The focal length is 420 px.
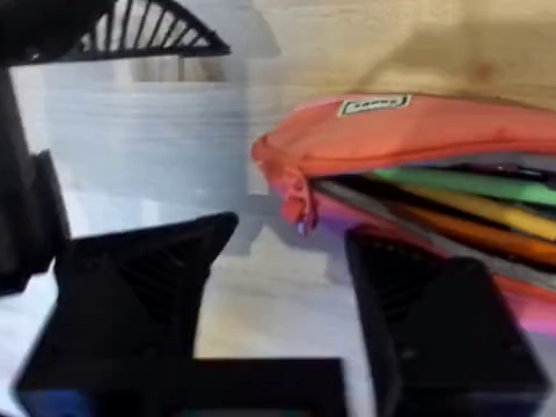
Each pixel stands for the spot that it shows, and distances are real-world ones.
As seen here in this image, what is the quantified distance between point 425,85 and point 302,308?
17.5 cm

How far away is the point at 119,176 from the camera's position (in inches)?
13.51

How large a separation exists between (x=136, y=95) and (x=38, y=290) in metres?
0.223

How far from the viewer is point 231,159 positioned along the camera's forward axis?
30.6 centimetres

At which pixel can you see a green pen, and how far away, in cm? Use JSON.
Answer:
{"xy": [490, 185], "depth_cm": 21.1}

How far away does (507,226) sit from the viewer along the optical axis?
214 millimetres

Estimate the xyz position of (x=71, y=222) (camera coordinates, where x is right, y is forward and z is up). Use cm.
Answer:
(-18.2, 37.3, -1.3)

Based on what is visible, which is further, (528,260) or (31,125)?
(31,125)

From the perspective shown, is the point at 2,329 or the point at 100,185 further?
the point at 2,329

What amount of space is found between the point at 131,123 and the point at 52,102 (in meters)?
0.079

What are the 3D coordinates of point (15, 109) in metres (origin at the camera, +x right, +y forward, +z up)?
(-0.108, 0.173, 0.041)

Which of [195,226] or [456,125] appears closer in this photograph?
[456,125]

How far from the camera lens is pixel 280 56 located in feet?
0.906

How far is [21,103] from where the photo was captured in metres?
0.360

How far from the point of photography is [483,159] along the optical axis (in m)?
0.211

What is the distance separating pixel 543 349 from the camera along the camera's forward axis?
0.858 ft

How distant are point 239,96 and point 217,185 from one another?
0.221 feet

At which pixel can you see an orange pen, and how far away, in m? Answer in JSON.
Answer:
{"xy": [478, 227], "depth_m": 0.219}

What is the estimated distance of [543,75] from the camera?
22.8cm
